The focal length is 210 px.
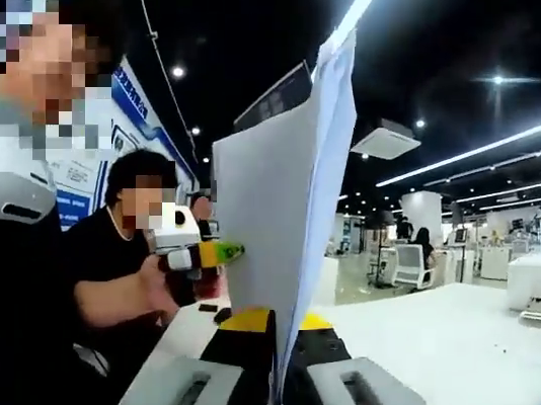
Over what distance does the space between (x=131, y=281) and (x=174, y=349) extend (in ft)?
0.453

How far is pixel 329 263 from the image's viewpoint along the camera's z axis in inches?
78.26

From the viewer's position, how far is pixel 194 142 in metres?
4.289

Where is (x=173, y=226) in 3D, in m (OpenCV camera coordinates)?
(-0.138, 0.033, 0.281)

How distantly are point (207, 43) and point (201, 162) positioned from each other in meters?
3.576

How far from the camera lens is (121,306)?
251 mm

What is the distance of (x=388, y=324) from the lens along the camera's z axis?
0.405 meters

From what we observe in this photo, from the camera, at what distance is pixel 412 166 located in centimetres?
407.1

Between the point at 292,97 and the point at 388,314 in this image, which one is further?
the point at 292,97

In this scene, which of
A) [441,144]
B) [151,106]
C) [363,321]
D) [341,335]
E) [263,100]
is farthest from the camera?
[441,144]

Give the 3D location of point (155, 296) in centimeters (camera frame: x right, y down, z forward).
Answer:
(-16.8, 13.4, 25.6)

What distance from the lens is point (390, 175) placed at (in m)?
4.739

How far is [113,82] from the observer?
4.537ft

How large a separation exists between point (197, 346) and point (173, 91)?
3285mm

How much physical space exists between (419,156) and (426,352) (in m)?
4.632

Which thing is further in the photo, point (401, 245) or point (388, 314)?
point (401, 245)

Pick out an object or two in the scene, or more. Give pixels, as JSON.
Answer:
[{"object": "white table", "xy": [436, 355]}]

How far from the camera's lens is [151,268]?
25.7 centimetres
